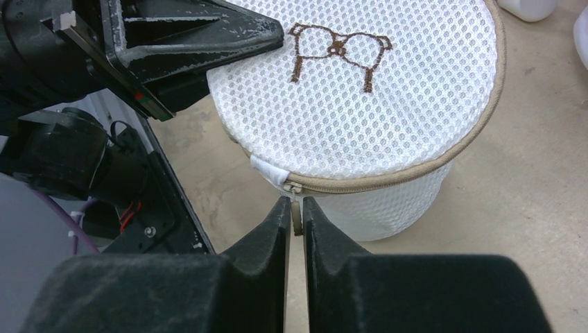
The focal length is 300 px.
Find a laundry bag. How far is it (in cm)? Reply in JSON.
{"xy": [353, 109], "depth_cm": 15.1}
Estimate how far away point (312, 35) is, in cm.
16.5
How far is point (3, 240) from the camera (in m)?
0.478
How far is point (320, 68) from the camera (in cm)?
15.9
